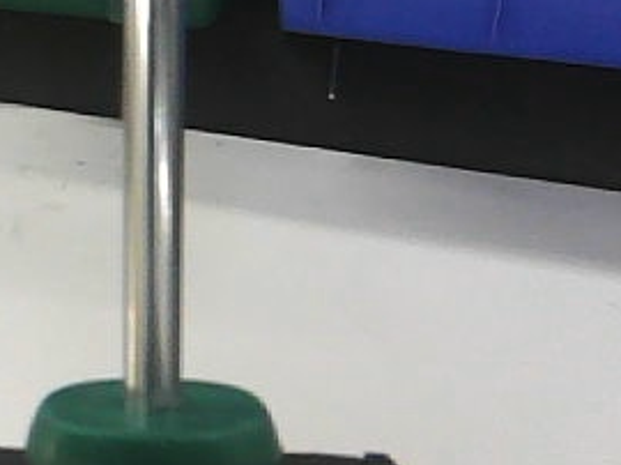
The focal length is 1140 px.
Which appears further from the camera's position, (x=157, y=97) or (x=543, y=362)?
(x=543, y=362)

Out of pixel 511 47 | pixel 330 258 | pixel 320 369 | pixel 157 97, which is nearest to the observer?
pixel 157 97

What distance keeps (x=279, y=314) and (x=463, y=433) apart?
11.3 cm

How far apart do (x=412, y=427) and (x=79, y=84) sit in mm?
314

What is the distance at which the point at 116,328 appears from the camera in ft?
1.944

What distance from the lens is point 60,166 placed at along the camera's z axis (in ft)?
2.224

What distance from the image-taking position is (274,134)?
2.279 ft

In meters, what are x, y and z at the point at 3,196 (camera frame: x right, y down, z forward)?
(-0.181, -0.021, 0.659)

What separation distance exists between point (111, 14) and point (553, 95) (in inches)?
10.71

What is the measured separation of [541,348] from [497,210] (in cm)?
9.8

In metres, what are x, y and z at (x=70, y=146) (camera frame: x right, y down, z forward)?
(-0.148, -0.054, 0.691)

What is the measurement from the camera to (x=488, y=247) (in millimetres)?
637

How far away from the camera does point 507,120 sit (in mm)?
681

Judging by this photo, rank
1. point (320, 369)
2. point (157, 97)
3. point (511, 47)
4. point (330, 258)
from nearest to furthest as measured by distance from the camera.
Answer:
point (157, 97)
point (320, 369)
point (330, 258)
point (511, 47)

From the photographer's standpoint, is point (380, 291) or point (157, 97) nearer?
point (157, 97)

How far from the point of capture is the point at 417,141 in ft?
2.241

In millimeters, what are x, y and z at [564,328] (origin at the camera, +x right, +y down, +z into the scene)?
(126, 48, 598)

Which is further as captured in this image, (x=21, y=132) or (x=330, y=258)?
(x=21, y=132)

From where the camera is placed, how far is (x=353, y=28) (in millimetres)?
693

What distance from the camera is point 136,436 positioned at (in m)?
0.103

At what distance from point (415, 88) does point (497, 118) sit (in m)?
0.051

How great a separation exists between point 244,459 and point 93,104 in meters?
0.629

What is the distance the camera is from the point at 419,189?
668 millimetres
